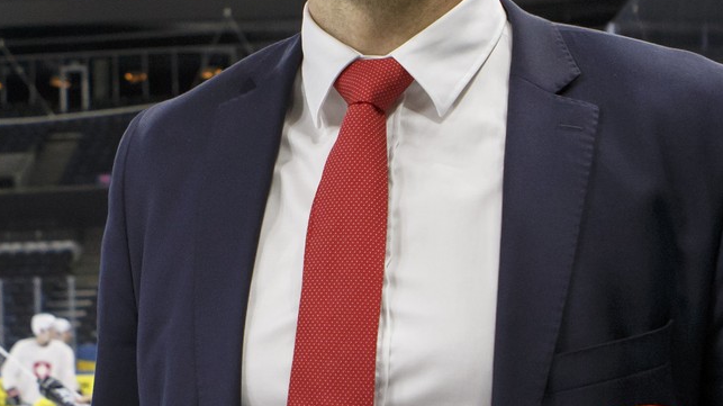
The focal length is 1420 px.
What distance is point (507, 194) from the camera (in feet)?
3.51

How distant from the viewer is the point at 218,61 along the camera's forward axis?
22.2 meters

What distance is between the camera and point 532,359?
1009 mm

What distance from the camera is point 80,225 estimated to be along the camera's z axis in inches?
786

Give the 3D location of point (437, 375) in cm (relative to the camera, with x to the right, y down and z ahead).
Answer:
(6, 13, 105)

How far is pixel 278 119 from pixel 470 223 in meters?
0.20

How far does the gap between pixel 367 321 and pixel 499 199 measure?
0.47 feet

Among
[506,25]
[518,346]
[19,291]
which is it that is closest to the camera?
[518,346]

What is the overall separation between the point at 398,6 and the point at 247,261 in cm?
24

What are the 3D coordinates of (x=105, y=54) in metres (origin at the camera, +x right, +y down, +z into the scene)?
(-4.07, -2.38, 23.04)

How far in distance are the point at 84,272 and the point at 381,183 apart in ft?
58.2

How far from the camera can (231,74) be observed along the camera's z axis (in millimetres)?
1246

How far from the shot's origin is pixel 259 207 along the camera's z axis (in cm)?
115

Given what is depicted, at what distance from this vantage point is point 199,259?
3.78ft

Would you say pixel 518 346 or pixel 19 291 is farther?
pixel 19 291

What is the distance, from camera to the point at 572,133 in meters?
1.09

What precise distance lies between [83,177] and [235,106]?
19.9m

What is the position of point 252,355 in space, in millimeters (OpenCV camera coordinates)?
(-83, 117, 1118)

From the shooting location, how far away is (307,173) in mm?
1191

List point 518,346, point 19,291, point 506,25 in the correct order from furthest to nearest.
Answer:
1. point 19,291
2. point 506,25
3. point 518,346

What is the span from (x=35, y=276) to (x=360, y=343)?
17.9 metres
